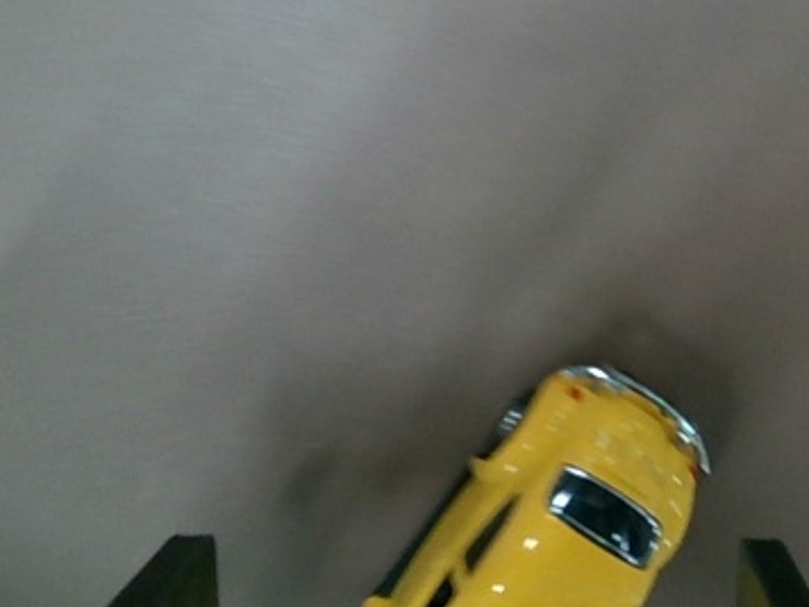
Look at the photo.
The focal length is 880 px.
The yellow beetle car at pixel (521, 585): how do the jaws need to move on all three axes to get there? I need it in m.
0.008m to the right, 0.001m down, 0.007m back
